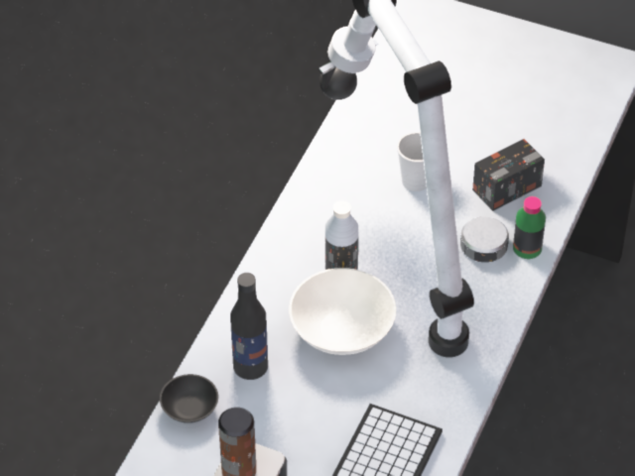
- What depth would a depth sensor at the camera report for the bowl near (342, 310)? Report lengths in meters. Round it.
- roughly 3.5 m
- Tell me: the surface at (1, 403) or the bottle near (529, 229), which is nearer the camera?
- the bottle near (529, 229)
- From where the camera stands, is the can near (484, 239) or the surface at (204, 244) closer?
- the can near (484, 239)
- How far does the camera sit from the surface at (280, 322)? Report lengths in meters. Round it.
- roughly 3.4 m
- Which is the more distant of the surface at (53, 164) and the surface at (313, 235)?
- the surface at (53, 164)
- Is the surface at (248, 389) less than 1.9 m out from the lens? Return a boolean.
- false
- Please compute the straight-line distance between the can near (484, 239) and the bottle near (529, 229). Report lengths in meters. Round it.
- roughly 0.1 m
